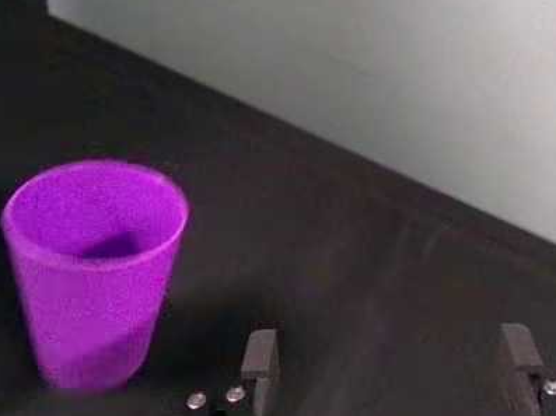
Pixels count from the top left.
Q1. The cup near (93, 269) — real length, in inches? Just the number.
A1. 3.8

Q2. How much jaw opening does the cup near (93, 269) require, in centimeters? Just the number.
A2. 5.8

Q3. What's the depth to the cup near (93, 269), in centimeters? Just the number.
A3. 18.4

